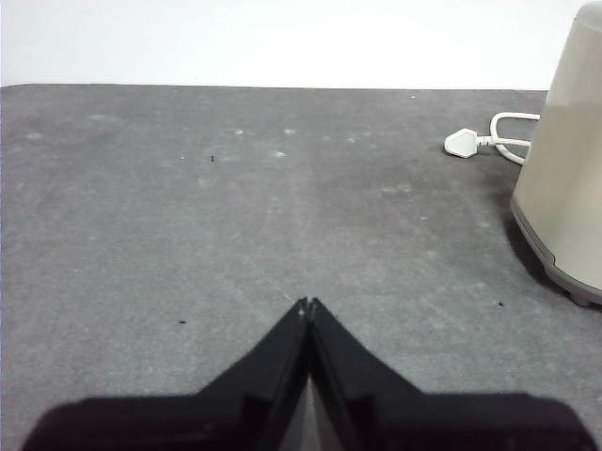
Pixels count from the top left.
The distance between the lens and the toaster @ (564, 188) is 11.4 inches.
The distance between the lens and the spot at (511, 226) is 15.0 inches.
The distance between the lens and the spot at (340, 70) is 28.1 inches.
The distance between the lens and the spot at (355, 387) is 3.2 inches.
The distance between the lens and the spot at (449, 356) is 10.2 inches.
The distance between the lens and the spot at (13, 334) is 10.2 inches.
